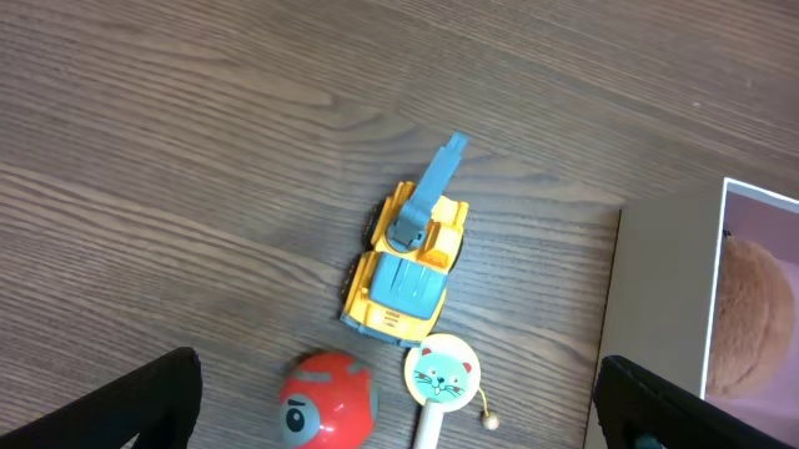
<question>If x runs from the photo's left edge rightward, is the brown plush's x minus the red ball's x positive? Return JSON.</question>
<answer>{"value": "yes"}</answer>
<question>Drag the brown plush horizontally toward the nearest side edge of the frame. Which of its sides is at the back, left or right? Return JSON.</question>
<answer>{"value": "left"}</answer>
